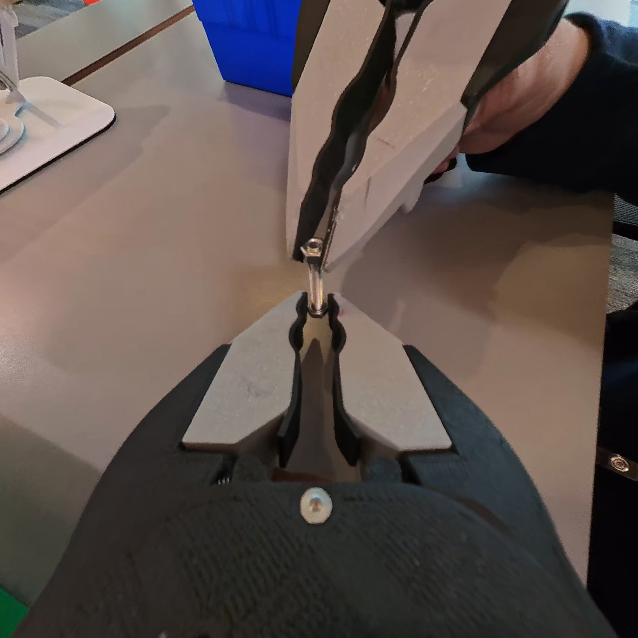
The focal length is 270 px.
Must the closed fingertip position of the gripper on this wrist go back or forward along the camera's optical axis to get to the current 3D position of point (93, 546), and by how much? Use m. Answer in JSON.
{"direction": "back", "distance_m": 0.105}

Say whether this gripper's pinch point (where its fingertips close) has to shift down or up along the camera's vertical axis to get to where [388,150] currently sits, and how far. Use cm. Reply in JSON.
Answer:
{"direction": "up", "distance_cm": 4.0}

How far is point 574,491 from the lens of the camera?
137 mm

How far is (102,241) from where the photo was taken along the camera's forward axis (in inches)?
8.54

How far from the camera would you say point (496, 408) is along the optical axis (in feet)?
0.510

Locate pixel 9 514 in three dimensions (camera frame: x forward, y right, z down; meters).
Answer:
(0.138, -0.159, 0.101)

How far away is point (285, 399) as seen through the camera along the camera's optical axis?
75 millimetres

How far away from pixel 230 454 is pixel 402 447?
0.041 metres

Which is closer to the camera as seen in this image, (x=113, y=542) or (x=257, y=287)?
(x=113, y=542)

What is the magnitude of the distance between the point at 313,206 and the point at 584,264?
0.717 feet

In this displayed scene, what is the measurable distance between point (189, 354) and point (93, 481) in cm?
8.0

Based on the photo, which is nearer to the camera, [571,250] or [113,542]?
[113,542]

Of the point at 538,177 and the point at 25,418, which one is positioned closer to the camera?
the point at 25,418

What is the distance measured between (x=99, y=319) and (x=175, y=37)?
44.0 cm

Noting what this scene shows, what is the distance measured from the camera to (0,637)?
0.331 feet

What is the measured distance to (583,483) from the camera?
13.8 cm

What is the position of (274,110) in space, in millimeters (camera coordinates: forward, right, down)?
(293, -49, -228)

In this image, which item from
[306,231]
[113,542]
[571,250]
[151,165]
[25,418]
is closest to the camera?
[113,542]

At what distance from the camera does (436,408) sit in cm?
7.3

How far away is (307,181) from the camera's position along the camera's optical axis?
0.098 metres

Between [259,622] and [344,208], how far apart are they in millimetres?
98

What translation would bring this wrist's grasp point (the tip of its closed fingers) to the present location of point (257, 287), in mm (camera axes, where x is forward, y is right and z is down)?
(42, -44, -9)

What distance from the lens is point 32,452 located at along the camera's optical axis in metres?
0.150

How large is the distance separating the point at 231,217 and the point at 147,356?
0.416ft

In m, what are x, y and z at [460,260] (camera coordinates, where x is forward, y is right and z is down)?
(0.201, 0.106, -0.044)

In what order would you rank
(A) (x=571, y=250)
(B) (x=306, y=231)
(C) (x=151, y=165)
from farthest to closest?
(C) (x=151, y=165) → (A) (x=571, y=250) → (B) (x=306, y=231)

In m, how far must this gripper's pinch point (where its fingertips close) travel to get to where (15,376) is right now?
0.199
